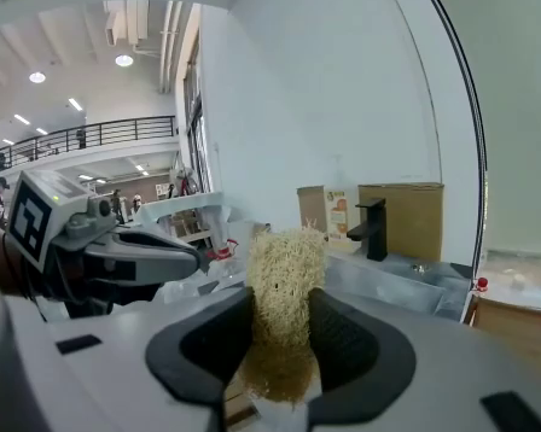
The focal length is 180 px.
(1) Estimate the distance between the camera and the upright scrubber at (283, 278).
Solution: about 3.8 inches
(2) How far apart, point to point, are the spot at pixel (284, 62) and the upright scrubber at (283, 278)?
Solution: about 41.2 inches
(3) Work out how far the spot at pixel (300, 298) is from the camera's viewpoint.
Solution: about 3.7 inches
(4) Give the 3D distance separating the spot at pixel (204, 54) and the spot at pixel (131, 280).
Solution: about 116.5 inches
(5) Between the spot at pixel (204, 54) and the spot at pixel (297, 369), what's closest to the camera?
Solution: the spot at pixel (297, 369)
